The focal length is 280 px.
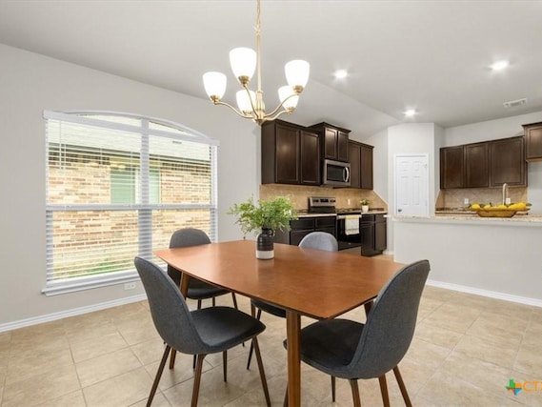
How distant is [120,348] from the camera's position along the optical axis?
220cm

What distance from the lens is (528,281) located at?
2.90 meters

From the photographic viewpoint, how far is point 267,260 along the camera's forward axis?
1.78 meters

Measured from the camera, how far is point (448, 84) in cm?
363

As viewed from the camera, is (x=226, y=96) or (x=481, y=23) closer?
(x=481, y=23)

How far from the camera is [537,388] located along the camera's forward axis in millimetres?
1609

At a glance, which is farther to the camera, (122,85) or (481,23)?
(122,85)

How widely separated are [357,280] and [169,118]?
3.08m

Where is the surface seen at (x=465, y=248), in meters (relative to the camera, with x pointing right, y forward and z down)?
(2.40, 3.31, 0.55)

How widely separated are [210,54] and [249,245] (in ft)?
6.35

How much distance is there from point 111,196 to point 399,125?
530 cm

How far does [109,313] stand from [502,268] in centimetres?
432

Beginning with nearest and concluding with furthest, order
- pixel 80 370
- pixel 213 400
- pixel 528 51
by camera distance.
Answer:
pixel 213 400 → pixel 80 370 → pixel 528 51

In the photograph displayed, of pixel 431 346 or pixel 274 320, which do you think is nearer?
pixel 431 346

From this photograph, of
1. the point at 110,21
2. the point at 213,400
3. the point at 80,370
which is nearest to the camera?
the point at 213,400

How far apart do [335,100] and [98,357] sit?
419 centimetres

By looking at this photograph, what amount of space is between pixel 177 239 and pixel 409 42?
9.39 feet

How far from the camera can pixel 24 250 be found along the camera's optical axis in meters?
2.65

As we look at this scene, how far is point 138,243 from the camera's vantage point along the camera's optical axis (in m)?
3.34

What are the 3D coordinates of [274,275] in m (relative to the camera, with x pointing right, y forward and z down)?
(0.02, 1.41, 0.37)

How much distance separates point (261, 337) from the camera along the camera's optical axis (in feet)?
7.60

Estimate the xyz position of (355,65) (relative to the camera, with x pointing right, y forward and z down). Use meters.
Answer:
(0.97, 3.12, -1.58)

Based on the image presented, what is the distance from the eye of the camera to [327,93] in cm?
402
